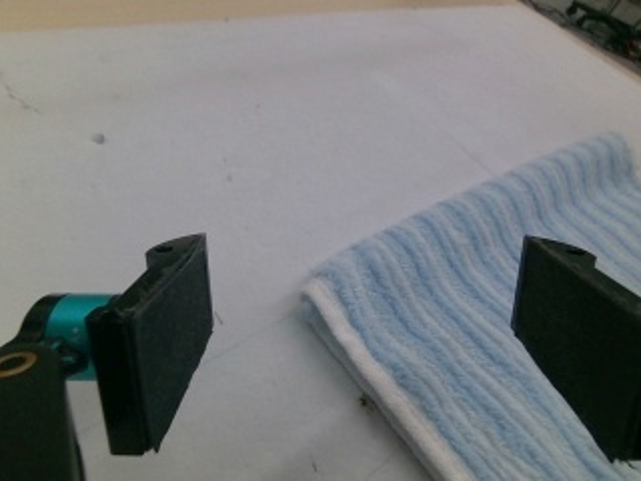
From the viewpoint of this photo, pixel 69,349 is 7.2 cm away.
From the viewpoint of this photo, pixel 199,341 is 9.4 cm away.
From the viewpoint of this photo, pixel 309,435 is 13.4 cm away.
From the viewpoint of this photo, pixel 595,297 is 7.7 cm away.
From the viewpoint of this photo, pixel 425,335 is 16.9 cm away.
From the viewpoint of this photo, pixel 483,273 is 20.1 cm away.
